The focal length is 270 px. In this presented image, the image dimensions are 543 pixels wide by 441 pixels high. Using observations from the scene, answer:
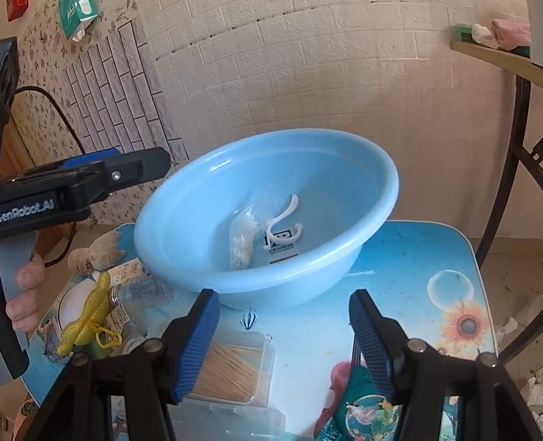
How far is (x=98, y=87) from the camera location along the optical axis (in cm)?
83.3

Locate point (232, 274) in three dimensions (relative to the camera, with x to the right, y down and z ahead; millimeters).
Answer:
(-23, 32, 152)

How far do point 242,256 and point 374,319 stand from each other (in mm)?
202

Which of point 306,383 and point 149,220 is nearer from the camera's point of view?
point 306,383

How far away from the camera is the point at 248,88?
2.293 feet

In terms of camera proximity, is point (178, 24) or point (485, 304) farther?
point (178, 24)

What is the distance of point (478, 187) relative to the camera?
638mm

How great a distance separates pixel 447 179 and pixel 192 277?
790 millimetres

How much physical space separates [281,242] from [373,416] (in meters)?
0.203

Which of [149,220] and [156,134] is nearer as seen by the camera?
[149,220]

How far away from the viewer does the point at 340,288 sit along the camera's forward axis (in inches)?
9.38

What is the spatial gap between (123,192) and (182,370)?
1.398m

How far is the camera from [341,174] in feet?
0.967

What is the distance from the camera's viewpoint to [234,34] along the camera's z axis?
0.595m

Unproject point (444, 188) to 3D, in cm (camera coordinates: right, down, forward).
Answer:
(53.5, -10.3, 68.9)

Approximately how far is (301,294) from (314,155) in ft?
0.608

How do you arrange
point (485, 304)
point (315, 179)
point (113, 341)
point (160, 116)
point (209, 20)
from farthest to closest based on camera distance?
point (160, 116), point (209, 20), point (315, 179), point (113, 341), point (485, 304)

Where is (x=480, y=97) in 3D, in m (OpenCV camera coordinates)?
(0.544, -0.331, 0.474)

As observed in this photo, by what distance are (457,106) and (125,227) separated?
2.723ft

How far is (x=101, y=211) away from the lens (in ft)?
4.768

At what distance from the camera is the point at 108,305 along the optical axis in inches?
9.80

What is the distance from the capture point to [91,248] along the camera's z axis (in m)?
0.334

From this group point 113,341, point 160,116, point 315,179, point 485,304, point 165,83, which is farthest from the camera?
point 160,116
